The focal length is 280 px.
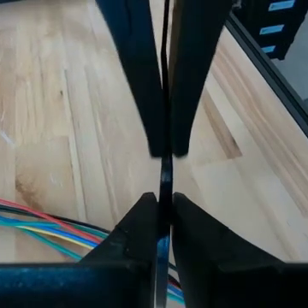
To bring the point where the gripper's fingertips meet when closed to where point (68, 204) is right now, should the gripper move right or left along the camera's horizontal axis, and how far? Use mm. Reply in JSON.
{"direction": "left", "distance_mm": 70}

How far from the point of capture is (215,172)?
22.8 cm

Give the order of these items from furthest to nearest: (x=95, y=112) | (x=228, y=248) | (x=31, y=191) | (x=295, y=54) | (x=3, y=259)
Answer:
1. (x=295, y=54)
2. (x=95, y=112)
3. (x=31, y=191)
4. (x=3, y=259)
5. (x=228, y=248)

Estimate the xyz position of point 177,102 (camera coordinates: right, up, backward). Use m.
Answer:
(0.007, 0.017, -0.090)

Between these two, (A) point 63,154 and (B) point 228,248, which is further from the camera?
(A) point 63,154

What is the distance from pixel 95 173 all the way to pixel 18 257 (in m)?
0.083

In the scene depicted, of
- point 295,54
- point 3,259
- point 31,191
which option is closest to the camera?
point 3,259

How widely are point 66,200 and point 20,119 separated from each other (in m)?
0.100

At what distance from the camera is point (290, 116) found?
263 millimetres

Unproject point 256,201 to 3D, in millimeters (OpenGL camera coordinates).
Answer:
(78, -36, -215)

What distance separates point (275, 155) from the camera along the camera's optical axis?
0.239 metres

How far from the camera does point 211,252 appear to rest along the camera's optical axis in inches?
2.46

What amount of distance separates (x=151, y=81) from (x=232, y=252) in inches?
2.13

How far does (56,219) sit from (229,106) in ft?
0.606

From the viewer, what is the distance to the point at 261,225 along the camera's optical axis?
0.205 meters

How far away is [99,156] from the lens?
234 millimetres

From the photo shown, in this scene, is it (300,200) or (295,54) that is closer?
(300,200)

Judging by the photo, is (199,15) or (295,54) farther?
(295,54)

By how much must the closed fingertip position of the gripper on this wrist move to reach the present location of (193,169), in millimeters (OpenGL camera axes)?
(28, 7, -119)

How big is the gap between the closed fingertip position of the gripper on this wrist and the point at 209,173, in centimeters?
12.5

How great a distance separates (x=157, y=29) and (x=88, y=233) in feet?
0.850

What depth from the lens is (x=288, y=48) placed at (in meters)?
0.571

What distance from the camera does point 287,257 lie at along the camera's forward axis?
0.193 meters

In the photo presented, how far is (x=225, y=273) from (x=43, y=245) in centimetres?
17.1

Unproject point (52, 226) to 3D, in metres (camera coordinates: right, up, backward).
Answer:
(-0.074, -0.053, -0.197)

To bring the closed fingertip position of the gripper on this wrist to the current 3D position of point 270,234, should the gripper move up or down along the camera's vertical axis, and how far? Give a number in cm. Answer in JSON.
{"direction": "down", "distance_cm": 3.8}

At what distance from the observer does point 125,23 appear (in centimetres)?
7.8
